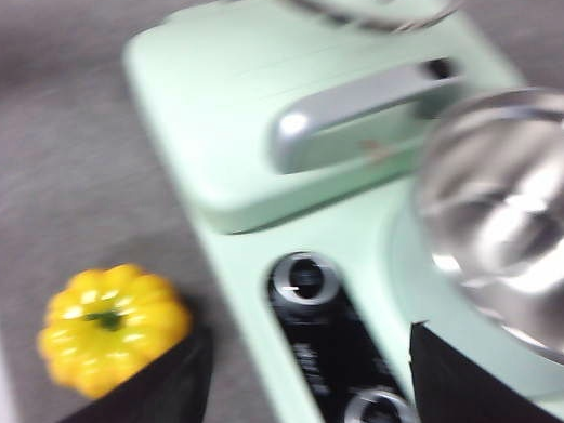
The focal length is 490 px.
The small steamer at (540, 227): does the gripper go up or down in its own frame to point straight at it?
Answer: Down.
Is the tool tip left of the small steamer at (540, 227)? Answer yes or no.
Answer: Yes.
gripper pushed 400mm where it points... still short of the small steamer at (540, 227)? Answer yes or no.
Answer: No.
